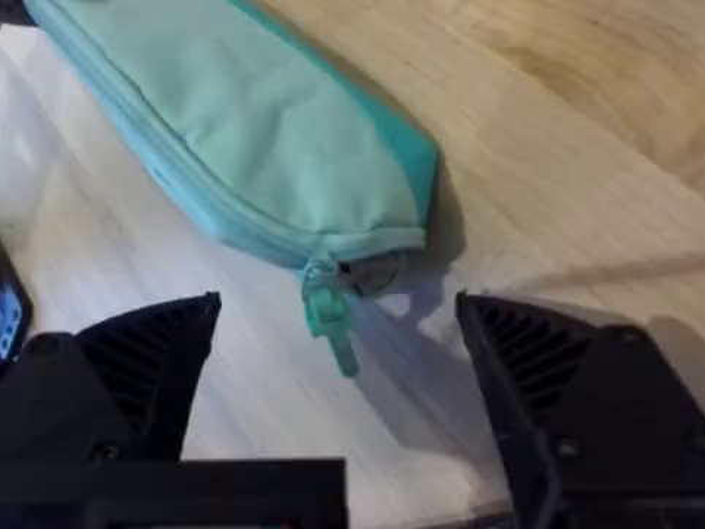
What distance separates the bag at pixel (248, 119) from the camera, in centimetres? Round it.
20 cm
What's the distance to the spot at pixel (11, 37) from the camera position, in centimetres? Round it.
47 cm
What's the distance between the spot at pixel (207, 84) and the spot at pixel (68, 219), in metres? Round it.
0.28 m
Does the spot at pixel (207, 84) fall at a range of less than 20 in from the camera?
yes
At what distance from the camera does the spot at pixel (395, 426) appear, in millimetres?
250 mm
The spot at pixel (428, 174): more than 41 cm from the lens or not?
no
